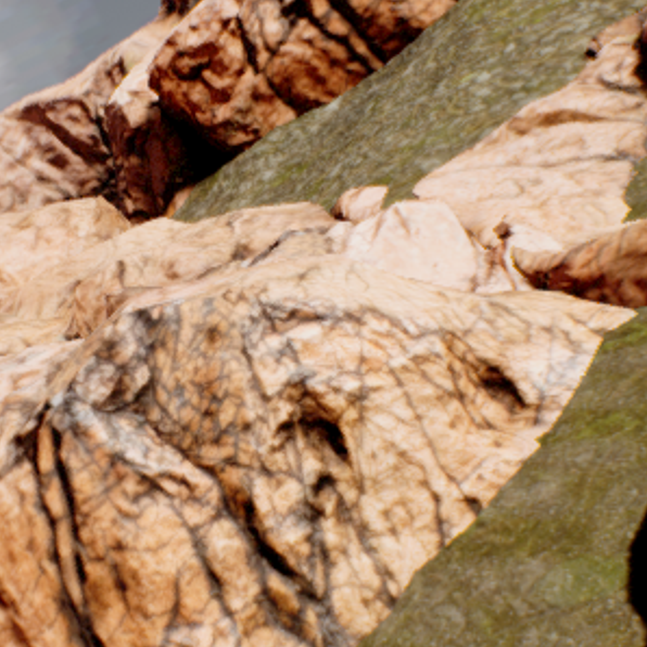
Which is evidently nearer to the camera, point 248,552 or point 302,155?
point 248,552

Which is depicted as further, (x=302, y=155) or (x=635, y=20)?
(x=302, y=155)

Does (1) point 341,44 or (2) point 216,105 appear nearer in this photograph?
(1) point 341,44

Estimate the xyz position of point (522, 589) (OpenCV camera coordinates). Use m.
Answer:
(3.20, 4.43, 12.59)

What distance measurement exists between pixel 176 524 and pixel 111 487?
1.63 m

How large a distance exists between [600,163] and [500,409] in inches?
489

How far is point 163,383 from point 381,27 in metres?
41.6

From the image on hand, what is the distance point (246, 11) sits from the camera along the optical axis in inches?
2044

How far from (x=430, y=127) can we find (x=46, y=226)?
28074 mm

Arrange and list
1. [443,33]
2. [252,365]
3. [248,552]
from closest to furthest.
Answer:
1. [248,552]
2. [252,365]
3. [443,33]

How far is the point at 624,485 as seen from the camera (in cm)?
1335

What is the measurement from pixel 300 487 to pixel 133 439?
3.82m

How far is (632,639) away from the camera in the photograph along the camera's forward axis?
1067cm

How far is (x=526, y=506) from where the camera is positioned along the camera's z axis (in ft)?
46.6

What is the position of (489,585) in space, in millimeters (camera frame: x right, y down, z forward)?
(2789, 4561, 13078)

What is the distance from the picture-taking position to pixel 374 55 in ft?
166

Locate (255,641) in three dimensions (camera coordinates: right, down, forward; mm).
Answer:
(-1360, 5951, 13270)

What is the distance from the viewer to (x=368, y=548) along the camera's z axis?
14.3 m

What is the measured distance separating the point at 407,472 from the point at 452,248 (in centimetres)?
910

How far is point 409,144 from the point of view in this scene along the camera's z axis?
34800 mm

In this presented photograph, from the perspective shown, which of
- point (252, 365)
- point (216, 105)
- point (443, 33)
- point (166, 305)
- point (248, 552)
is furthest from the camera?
point (216, 105)

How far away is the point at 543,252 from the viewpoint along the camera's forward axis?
68.5ft

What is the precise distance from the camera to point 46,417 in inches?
603
